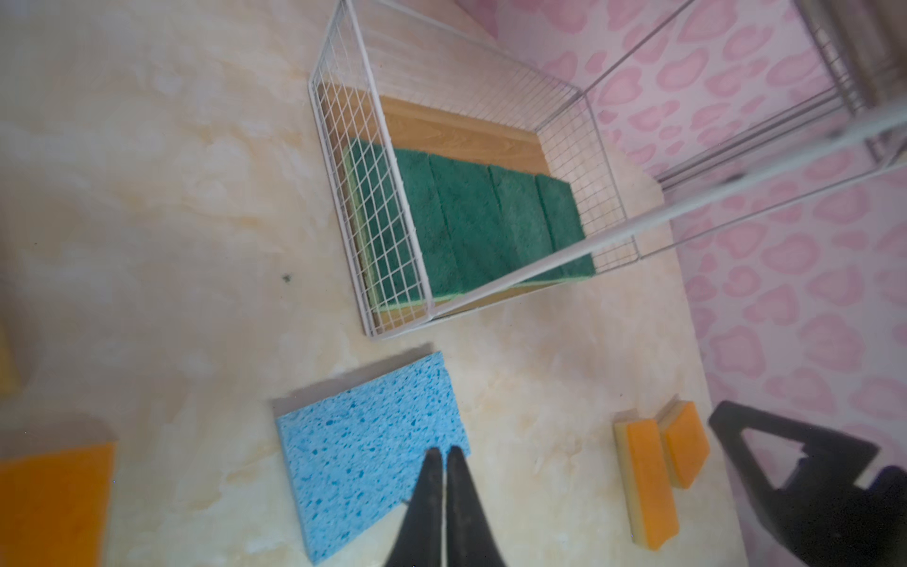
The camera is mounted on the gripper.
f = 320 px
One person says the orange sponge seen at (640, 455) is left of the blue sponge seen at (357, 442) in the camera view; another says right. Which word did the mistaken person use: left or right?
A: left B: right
A

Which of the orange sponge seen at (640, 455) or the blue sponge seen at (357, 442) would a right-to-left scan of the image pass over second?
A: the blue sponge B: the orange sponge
A

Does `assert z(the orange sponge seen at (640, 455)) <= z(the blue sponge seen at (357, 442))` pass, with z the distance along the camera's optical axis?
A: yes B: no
B

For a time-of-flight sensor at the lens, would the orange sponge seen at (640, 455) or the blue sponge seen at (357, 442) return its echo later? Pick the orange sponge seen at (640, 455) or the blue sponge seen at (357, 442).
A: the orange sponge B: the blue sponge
A

